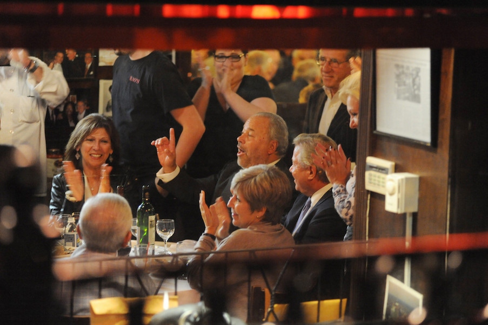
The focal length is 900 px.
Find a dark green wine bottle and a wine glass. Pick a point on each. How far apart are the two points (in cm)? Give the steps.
Dark green wine bottle: at (146, 221), depth ≈ 427.6 cm
Wine glass: at (165, 231), depth ≈ 424.1 cm
Offset across the image ≈ 10.5 cm
Depth offset = 427.6 - 424.1 = 3.5 cm
Straight-line distance = √(offset across the image² + depth offset²) = √(10.5² + 3.5²) = 11.1 cm
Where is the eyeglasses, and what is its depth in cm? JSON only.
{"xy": [231, 57], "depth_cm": 406.9}
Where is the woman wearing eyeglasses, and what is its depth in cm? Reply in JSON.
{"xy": [225, 108], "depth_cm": 420.7}
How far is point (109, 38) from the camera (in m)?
2.27
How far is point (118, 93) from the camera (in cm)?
409.5
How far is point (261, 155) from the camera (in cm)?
430.2
